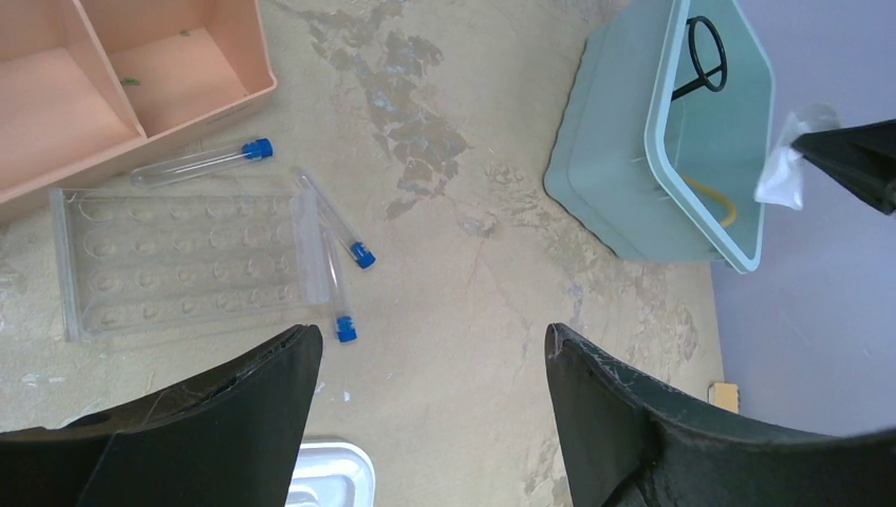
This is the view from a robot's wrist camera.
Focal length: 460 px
Suppose the peach slotted organizer seen at (x=132, y=74) gets nudged to the left in the picture; would it end up more centred?
A: no
B: yes
A
Does a leftward nudge carry the peach slotted organizer seen at (x=132, y=74) away from the centre or toward the centre of the image?
A: away from the centre
B: toward the centre
A
If the frame stays fixed, which way must the picture move to put the cap seen at (x=259, y=148) in the centre, left or right?
A: left
B: right
B
